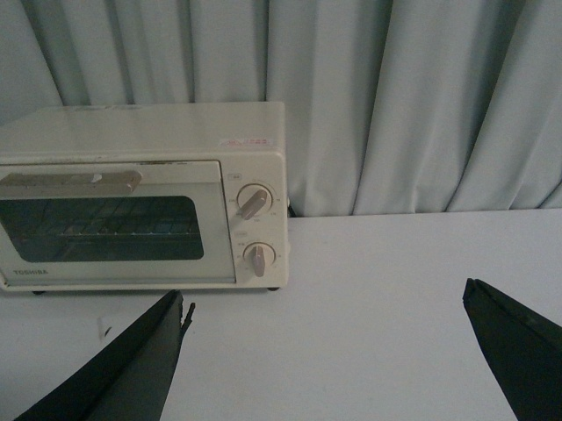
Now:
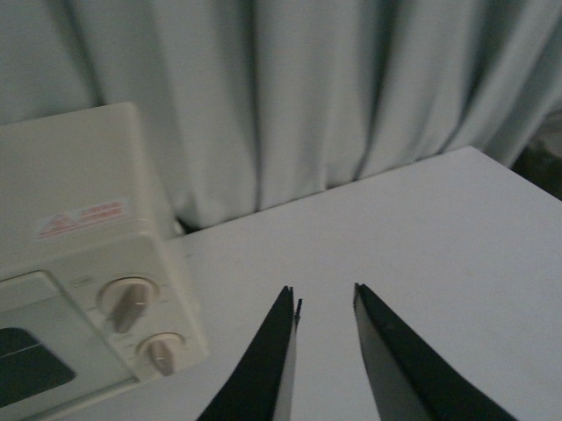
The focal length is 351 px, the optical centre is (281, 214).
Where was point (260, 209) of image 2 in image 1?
[354, 213]
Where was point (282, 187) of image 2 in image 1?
[376, 198]
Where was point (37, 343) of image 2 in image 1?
[194, 216]
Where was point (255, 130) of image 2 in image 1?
[365, 143]
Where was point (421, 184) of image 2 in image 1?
[510, 227]
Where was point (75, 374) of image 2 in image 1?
[202, 255]
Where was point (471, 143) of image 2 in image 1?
out of view
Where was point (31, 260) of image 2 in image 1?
[215, 152]
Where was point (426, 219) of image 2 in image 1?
[505, 253]
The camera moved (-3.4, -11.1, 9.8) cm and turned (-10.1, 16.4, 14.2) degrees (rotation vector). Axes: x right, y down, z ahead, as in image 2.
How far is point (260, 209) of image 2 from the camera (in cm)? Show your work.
Same point in image 1: (354, 213)
Lens distortion: small
With the camera's turn undone = (354, 213) rotated by (10.1, -16.4, -14.2) degrees = (243, 146)
Disparity in y = 146 − 209 = -63 px
Pixels from centre = 146 − 214 = -68 px
Depth = (focal length × move down − pixels from centre × move ahead) ÷ disparity = (351 × (-11.1) − (-68) × 9.8) ÷ (-63) = (-3896.1 − (-666.4)) ÷ (-63) = -3229.7 ÷ (-63) = 51.3 cm
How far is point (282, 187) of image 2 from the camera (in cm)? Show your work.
Same point in image 1: (376, 198)
Lens distortion: small
With the camera's turn undone = (376, 198) rotated by (10.1, -16.4, -14.2) degrees = (261, 126)
Disparity in y = 126 − 187 = -61 px
Pixels from centre = 126 − 214 = -88 px
Depth = (focal length × move down − pixels from centre × move ahead) ÷ disparity = (351 × (-11.1) − (-88) × 9.8) ÷ (-61) = (-3896.1 − (-862.4)) ÷ (-61) = -3033.7 ÷ (-61) = 49.7 cm
